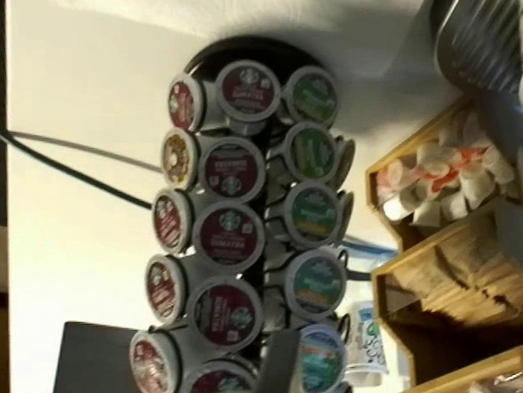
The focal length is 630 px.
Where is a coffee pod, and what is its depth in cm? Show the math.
Location: (230, 238)
Edges: (193, 232), (264, 242)
Size in the image = sqrt((264 - 193)^2 + (242 - 232)^2) = 72 px
Actual size: about 4.9 cm
Distance from the camera = focal length * actual size / size in the image = 630 * 4.9 / 72 = 42.9 cm
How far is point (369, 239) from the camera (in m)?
0.822
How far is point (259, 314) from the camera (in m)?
0.407
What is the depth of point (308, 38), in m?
0.528
